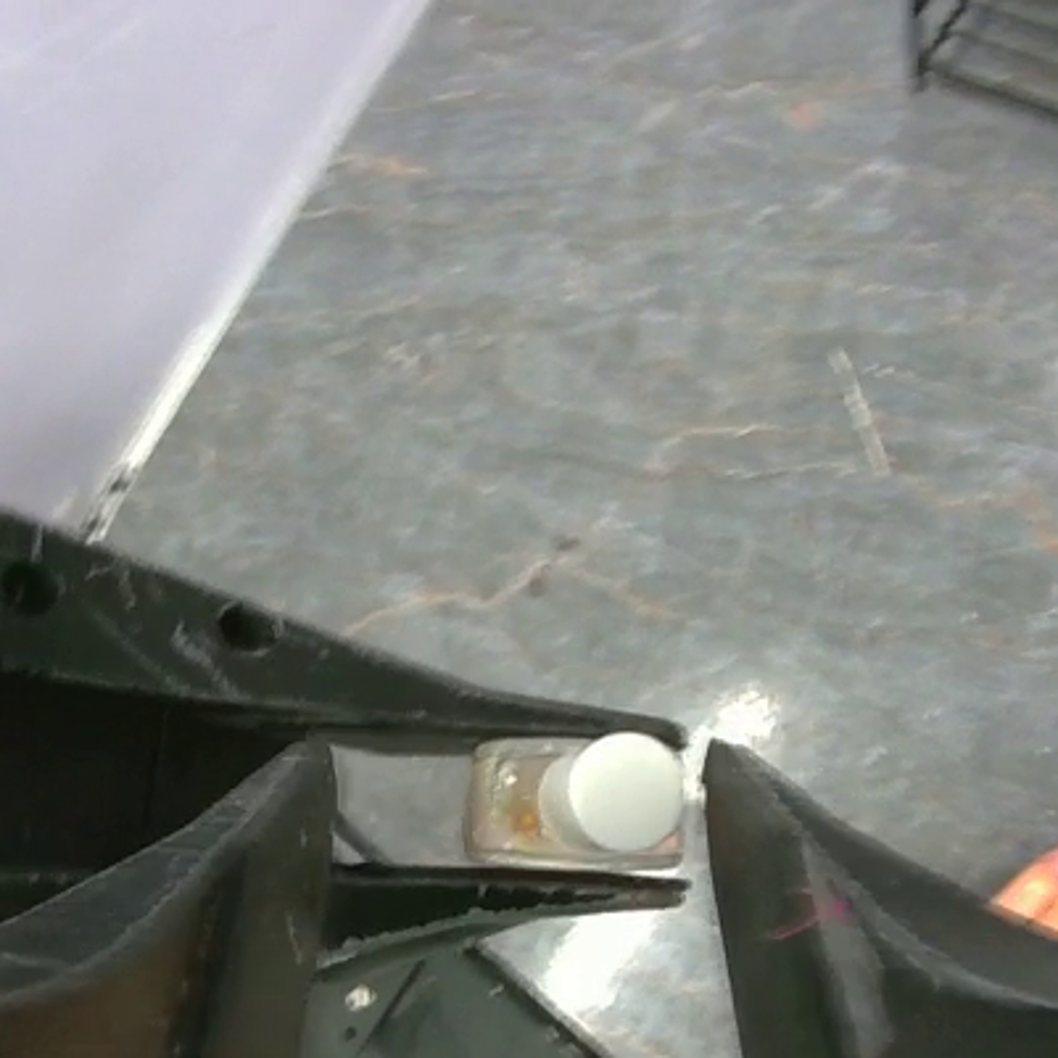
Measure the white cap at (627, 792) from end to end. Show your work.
True size ≈ 2.4 cm
Opposite edges: (539, 792), (682, 792)
Size in the image = 682 − 539 = 143 px
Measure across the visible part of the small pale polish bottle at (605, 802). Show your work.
True size ≈ 3.5 cm
Opposite edges: (470, 802), (684, 802)
Size in the image = 684 − 470 = 214 px
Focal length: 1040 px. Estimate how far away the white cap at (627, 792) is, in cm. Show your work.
Distance from the camera = focal length × true size ÷ size in the image = 1040 × 2.4 ÷ 143 = 17.5 cm
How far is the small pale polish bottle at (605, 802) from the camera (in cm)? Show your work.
Distance from the camera = focal length × true size ÷ size in the image = 1040 × 3.5 ÷ 214 = 17.0 cm
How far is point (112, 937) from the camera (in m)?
0.081
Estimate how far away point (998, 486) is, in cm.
45.2
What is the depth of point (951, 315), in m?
0.475
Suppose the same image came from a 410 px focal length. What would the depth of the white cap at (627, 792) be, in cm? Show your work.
Distance from the camera = focal length × true size ÷ size in the image = 410 × 2.4 ÷ 143 = 6.9 cm
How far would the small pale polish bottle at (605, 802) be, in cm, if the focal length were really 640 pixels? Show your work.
Distance from the camera = focal length × true size ÷ size in the image = 640 × 3.5 ÷ 214 = 10.5 cm
